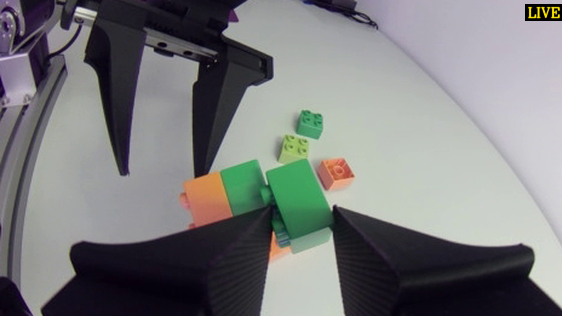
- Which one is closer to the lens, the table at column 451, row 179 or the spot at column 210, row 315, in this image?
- The spot at column 210, row 315
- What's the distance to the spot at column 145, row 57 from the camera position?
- 39.7 centimeters
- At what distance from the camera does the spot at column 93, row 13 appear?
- 11.7 centimeters
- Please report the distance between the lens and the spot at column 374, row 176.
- 35.3 centimeters
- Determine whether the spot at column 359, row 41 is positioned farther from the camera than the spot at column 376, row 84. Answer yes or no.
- Yes
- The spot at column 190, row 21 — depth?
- 14.5 centimeters
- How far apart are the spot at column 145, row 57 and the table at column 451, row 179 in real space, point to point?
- 54.6 centimeters
